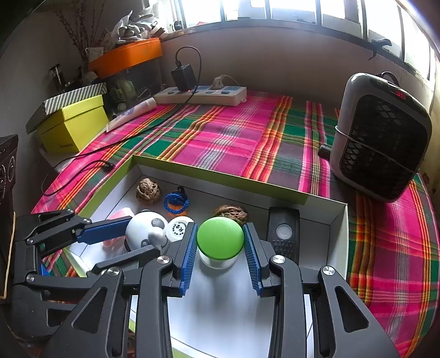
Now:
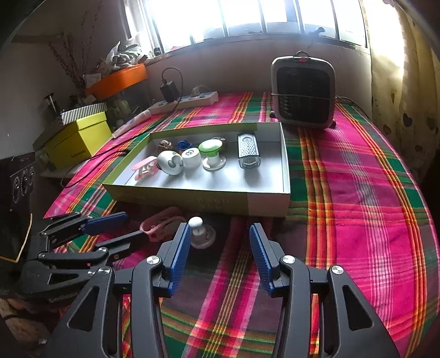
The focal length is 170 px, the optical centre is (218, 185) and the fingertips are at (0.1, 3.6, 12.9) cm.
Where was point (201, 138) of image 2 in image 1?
[206, 191]
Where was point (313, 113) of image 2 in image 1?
[384, 183]
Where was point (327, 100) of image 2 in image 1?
[410, 172]
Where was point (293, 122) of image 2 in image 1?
[353, 185]
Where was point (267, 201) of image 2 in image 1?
out of view
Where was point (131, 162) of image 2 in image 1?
[106, 198]
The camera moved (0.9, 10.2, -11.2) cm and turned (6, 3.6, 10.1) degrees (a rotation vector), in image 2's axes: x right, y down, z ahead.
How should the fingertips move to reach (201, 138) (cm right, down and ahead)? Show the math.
Same point in image 1: (206, 191)
Lens distortion: small
With the camera's turn undone = (206, 191) rotated by (-6, -3.6, -10.1) degrees = (198, 212)
Parallax in y = 212 - 138 = 74 px
Pixels from centre = 212 - 185 = 27 px
Depth = (focal length · move down - pixels from centre · move ahead) / parallax = (170 · 10.2 - 27 · (-11.2)) / 74 = (1734 - (-302.4)) / 74 = 2036.4 / 74 = 27.5 cm
Right of the camera ≈ -2.9 cm
Down from the camera ≈ -7.8 cm
Offset = (right, down, depth) - fingertips = (-2.9, -7.8, 27.5) - (0.1, 3.6, 12.9) = (-3.0, -11.4, 14.6) cm
Between the fingers? no
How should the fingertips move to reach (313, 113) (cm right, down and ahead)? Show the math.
Same point in image 1: (384, 183)
Lens distortion: too large to triangulate
Depth ≈ 24.0 cm
Right of the camera ≈ 16.4 cm
Down from the camera ≈ -12.4 cm
Offset = (right, down, depth) - fingertips = (16.4, -12.4, 24.0) - (0.1, 3.6, 12.9) = (16.3, -16.0, 11.1) cm
Between the fingers? no
